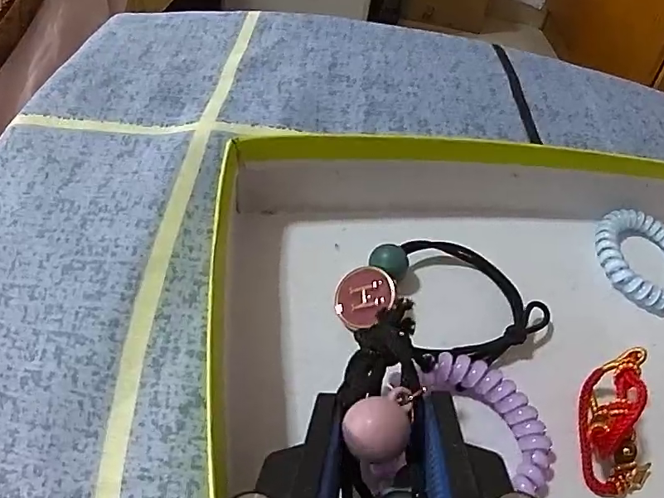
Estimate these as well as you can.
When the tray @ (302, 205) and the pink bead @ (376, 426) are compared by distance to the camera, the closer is the pink bead.
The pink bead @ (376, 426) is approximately 14 millimetres in width.
